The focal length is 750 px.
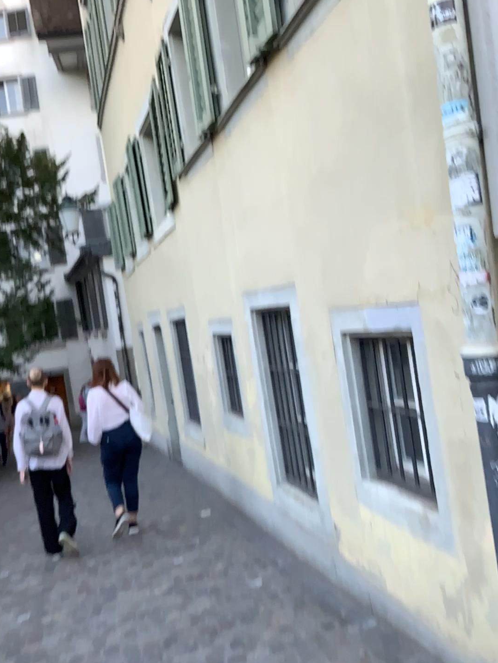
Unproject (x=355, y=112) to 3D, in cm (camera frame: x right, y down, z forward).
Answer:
(46, -94, 326)

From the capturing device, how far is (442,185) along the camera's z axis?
2647 mm

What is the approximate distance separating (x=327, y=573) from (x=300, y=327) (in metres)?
1.50

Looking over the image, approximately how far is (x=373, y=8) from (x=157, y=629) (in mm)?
3348

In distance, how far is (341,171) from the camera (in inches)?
138

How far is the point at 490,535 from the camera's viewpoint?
245 cm

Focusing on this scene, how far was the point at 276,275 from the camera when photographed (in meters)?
4.76

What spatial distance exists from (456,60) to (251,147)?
2597 mm

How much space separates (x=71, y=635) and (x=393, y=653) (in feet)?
6.54

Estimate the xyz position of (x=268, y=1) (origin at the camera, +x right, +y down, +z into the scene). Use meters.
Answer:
(0.10, -1.76, 4.03)

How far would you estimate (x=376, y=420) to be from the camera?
3815 millimetres

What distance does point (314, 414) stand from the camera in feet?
14.6

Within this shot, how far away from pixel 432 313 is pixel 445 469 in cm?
63

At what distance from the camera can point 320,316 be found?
161 inches

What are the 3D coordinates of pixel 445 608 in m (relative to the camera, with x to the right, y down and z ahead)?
(0.83, 1.16, 3.14)

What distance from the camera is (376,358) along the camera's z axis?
3.68 metres

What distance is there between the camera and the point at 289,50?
12.8 feet
